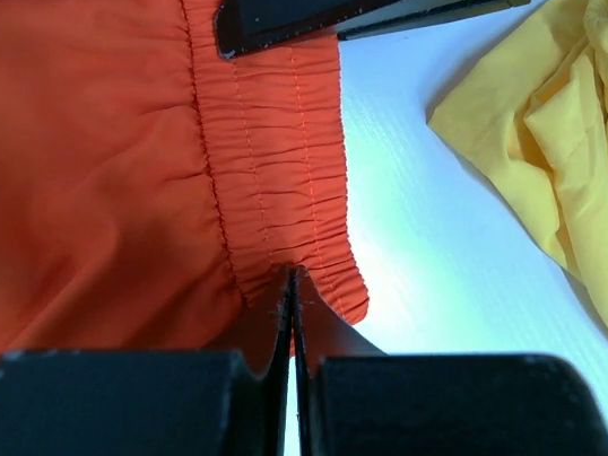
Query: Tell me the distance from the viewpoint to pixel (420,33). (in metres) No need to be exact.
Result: 0.18 metres
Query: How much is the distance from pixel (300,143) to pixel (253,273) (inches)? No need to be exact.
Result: 2 inches
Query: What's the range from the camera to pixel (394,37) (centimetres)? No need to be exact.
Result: 17 centimetres
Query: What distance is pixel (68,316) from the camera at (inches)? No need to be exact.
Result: 5 inches
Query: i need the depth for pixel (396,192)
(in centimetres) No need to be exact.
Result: 18 centimetres
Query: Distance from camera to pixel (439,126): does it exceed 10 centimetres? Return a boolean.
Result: true
